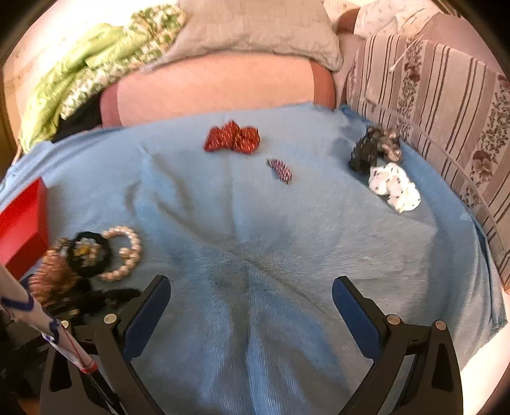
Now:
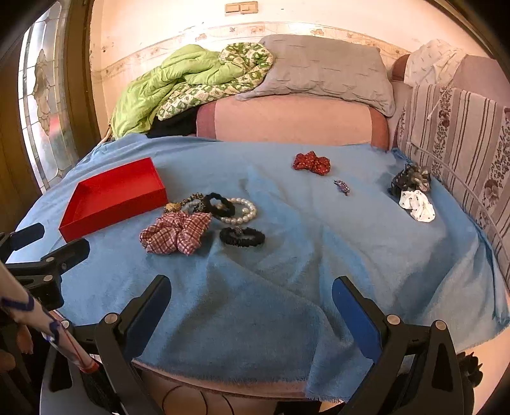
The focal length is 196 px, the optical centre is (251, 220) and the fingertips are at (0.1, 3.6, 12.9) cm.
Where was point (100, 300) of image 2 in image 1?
out of view
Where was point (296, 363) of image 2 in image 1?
out of view
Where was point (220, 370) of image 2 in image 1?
out of view
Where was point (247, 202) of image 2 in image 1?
[129, 233]
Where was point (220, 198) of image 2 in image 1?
[92, 235]
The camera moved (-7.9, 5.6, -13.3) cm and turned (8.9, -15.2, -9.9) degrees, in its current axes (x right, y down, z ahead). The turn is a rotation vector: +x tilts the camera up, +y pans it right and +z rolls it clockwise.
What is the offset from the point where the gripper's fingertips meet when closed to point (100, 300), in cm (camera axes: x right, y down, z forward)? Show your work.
Same point in image 1: out of view, so can't triangulate
Estimated depth ≈ 18.9 cm
Right of the camera ≈ -20.4 cm
Down from the camera ≈ 10.9 cm
Offset = (right, down, depth) − fingertips = (-20.4, 10.9, 18.9) − (0.1, 3.6, 12.9) = (-20.5, 7.3, 6.0) cm
If I closed now, would that point be between the fingertips? no
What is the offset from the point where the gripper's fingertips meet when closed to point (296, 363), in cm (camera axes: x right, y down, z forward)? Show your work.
Same point in image 1: out of view, so can't triangulate
Estimated depth ≈ 14.4 cm
Right of the camera ≈ 4.2 cm
Down from the camera ≈ 13.4 cm
Offset = (right, down, depth) − fingertips = (4.2, 13.4, 14.4) − (0.1, 3.6, 12.9) = (4.1, 9.8, 1.5) cm
If I closed now, would that point be between the fingertips? no
